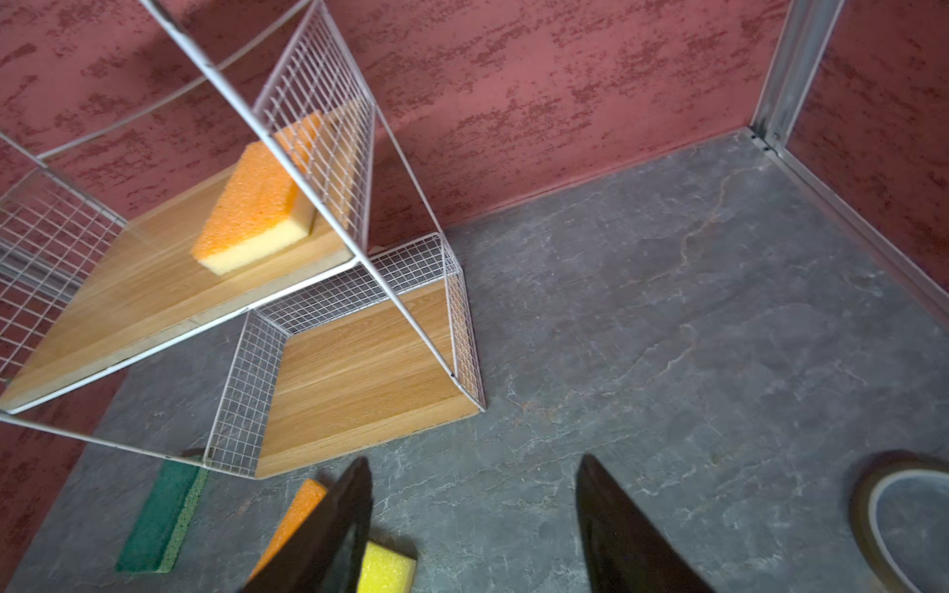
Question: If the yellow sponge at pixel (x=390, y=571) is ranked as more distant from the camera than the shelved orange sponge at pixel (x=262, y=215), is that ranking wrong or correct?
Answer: correct

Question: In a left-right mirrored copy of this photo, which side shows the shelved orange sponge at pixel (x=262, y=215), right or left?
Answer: right

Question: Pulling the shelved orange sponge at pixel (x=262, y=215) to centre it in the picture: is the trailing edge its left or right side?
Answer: left

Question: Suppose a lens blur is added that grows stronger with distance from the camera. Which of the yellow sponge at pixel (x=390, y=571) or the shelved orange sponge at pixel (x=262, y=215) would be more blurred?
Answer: the yellow sponge

